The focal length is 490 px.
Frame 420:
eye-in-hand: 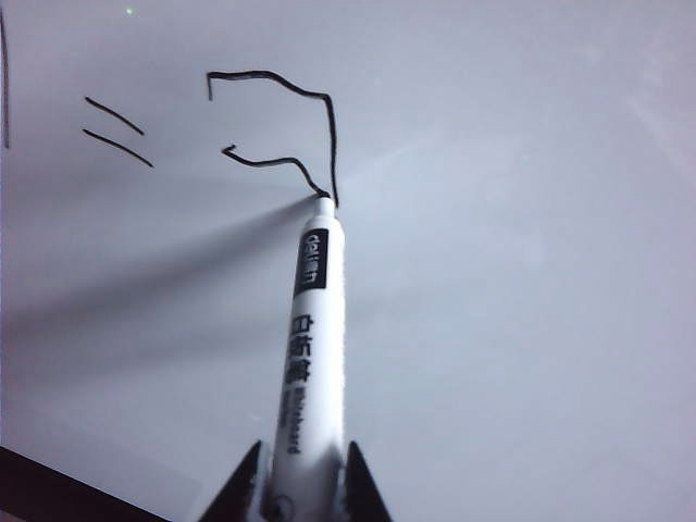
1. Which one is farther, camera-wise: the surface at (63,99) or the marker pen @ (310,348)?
When the surface at (63,99) and the marker pen @ (310,348) are compared by camera distance, the farther is the surface at (63,99).
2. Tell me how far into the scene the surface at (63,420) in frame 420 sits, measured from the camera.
The image puts the surface at (63,420) in frame 420 at a depth of 0.332 metres.
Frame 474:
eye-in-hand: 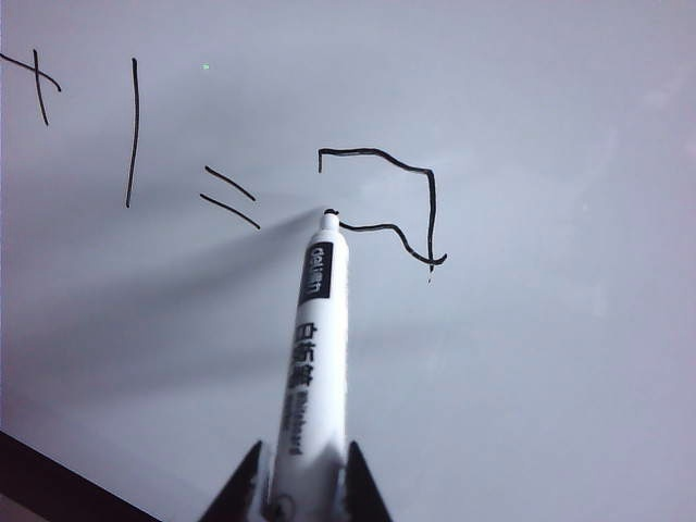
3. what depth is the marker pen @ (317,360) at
In this image, the depth of the marker pen @ (317,360) is roughly 0.119 metres.
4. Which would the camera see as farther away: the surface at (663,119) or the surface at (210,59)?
Depth comparison of the surface at (663,119) and the surface at (210,59): the farther is the surface at (210,59).
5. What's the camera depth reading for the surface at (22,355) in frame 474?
Along the camera's viewing axis, the surface at (22,355) in frame 474 is 0.340 metres out.
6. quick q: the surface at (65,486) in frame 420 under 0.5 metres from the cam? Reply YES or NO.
YES
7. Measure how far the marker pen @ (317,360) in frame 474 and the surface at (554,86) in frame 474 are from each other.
The marker pen @ (317,360) in frame 474 and the surface at (554,86) in frame 474 are 0.108 metres apart.
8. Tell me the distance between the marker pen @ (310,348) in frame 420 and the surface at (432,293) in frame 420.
Going straight from the marker pen @ (310,348) in frame 420 to the surface at (432,293) in frame 420 covers 0.086 metres.
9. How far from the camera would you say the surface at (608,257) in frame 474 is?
The surface at (608,257) in frame 474 is at a depth of 0.169 metres.
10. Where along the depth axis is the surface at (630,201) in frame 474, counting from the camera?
The estimated depth of the surface at (630,201) in frame 474 from the camera is 0.158 metres.
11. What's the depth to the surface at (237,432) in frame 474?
The range from the camera to the surface at (237,432) in frame 474 is 0.296 metres.
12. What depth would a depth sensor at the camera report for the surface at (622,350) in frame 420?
The surface at (622,350) in frame 420 has a depth from the camera of 0.188 metres.
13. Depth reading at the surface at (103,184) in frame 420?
Measured from the camera, the surface at (103,184) in frame 420 is 0.209 metres away.
